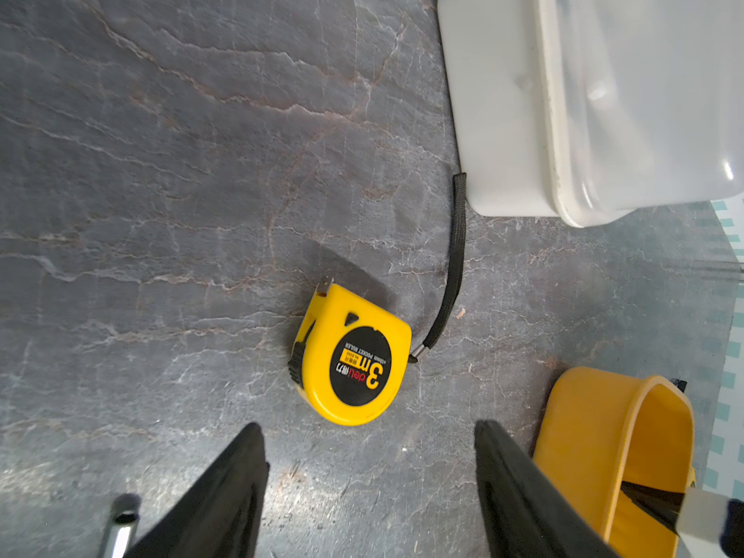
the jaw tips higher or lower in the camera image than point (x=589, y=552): higher
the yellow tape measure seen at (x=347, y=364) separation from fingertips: 2.1 inches
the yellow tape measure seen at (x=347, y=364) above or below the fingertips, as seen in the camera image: above
